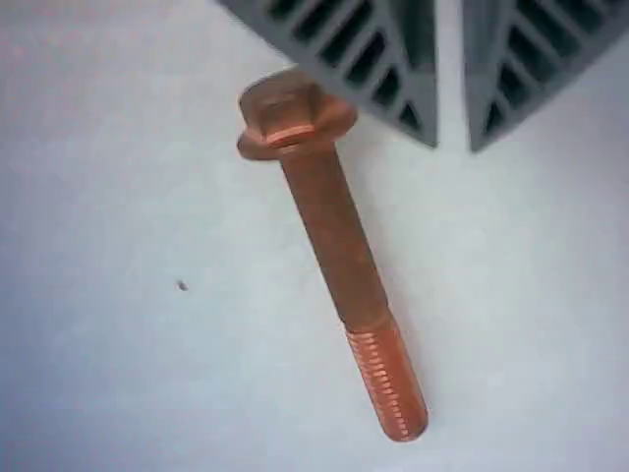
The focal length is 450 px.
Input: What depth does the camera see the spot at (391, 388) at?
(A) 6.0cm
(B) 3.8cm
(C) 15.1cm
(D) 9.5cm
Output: (C)
